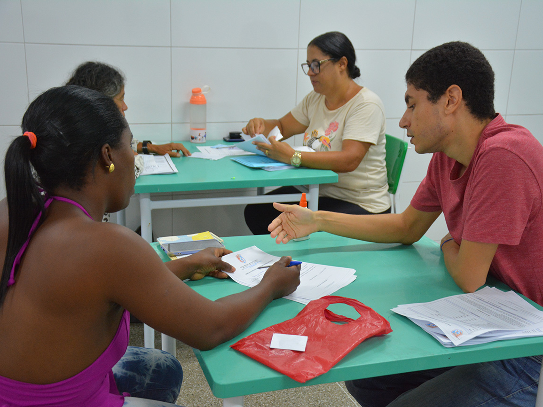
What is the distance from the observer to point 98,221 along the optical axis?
103 cm

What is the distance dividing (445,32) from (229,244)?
259 centimetres

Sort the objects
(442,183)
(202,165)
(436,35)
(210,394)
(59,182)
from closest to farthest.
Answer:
(59,182) → (442,183) → (210,394) → (202,165) → (436,35)

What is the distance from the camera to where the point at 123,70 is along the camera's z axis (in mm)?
2859

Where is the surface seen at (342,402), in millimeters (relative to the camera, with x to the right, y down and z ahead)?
(289, 807, 2003)

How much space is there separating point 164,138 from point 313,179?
1153 millimetres

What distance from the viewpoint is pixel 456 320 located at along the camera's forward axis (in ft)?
3.53

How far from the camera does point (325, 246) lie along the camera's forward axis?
1.53m

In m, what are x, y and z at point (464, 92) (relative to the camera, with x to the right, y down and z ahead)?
(0.52, -0.30, 1.31)

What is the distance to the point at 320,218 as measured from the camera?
1.57m

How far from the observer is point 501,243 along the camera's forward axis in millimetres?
1179

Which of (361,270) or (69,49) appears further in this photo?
(69,49)

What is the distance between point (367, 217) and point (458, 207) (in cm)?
29

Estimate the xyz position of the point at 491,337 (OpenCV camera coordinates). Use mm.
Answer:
(461, 281, 1025)

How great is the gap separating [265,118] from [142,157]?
0.93 meters

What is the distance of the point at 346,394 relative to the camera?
6.75ft

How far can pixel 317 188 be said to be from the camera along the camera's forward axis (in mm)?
2405

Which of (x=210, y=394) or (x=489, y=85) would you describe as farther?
(x=210, y=394)

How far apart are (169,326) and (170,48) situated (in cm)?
229

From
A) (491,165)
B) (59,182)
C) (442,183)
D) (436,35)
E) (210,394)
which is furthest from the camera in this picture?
(436,35)

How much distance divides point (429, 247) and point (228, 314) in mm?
812

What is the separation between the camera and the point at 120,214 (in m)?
2.59

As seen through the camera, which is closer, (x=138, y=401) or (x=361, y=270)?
(x=138, y=401)
